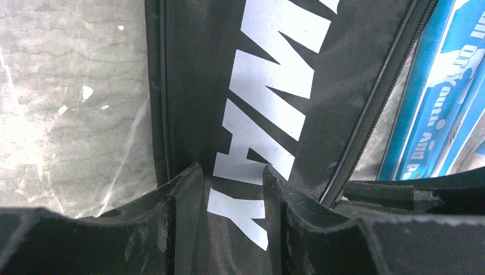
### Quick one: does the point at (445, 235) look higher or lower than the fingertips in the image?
lower

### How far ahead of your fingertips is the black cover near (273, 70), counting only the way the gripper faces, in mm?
32 mm

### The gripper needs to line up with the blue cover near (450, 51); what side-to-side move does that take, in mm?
right: 180 mm

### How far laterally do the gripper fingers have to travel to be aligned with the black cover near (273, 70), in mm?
right: 23 mm

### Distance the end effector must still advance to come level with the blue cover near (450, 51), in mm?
107 mm

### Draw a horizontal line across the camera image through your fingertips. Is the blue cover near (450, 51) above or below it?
above

